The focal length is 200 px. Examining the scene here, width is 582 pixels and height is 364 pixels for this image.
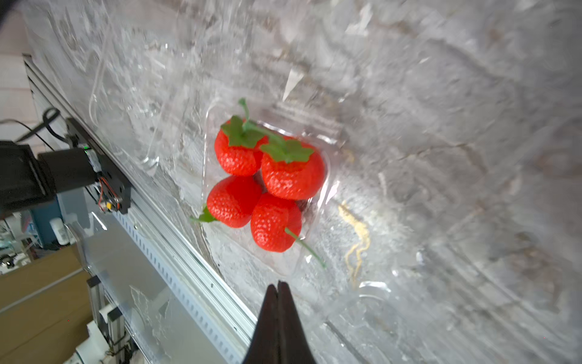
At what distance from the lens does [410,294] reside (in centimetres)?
13.5

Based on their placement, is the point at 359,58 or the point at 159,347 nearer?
the point at 359,58

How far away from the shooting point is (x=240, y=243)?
0.21m

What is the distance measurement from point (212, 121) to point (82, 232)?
62.5 centimetres

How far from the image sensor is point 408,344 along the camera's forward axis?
0.478 ft

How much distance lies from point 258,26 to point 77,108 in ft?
1.27

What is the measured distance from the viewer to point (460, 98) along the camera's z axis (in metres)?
0.10

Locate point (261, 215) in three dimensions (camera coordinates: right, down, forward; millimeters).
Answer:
(-13, 24, 142)

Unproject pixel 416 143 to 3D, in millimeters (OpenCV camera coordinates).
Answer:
(75, -18, 111)

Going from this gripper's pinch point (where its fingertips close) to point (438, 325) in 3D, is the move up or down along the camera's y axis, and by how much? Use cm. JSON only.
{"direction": "down", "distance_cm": 3.7}

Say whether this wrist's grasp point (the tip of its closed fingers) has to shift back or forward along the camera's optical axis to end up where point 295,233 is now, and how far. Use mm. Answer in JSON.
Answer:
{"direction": "forward", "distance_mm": 50}

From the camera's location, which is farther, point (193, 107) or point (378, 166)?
point (193, 107)

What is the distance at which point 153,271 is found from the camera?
14.17 inches

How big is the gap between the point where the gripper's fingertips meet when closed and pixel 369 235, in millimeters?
76

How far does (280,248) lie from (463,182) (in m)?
0.11

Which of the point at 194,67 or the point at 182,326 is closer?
the point at 194,67

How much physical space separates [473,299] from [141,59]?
0.33 meters

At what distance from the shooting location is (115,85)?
25.9 cm

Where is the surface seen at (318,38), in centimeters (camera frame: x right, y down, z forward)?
(2.3, -7.9, 12.3)

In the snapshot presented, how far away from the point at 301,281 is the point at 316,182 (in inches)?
4.09

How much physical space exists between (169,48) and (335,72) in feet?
0.53

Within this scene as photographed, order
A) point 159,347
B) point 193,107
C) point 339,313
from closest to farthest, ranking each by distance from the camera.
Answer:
point 339,313
point 193,107
point 159,347

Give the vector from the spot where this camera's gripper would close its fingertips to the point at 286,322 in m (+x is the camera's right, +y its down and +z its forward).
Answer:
(0.002, -0.008, -0.030)

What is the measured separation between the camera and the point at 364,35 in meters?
0.11

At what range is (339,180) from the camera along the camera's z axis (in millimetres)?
139

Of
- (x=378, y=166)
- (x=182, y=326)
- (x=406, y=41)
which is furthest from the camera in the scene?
(x=182, y=326)

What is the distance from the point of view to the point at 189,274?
29.6 centimetres
